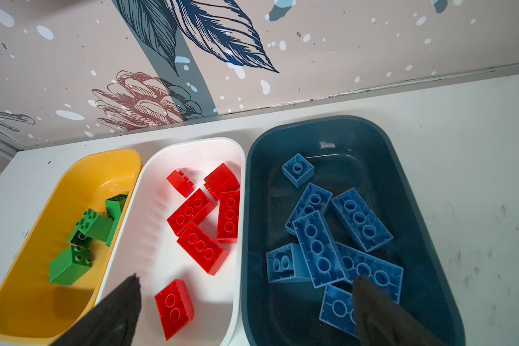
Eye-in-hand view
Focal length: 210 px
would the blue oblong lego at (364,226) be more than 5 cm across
nope
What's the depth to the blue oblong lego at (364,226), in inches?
9.2 in
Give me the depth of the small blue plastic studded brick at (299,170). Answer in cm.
30.4 cm
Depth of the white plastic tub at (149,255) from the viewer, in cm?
30.2 cm
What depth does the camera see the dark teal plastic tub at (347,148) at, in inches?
11.6 in
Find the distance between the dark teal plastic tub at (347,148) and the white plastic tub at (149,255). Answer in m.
0.311 m
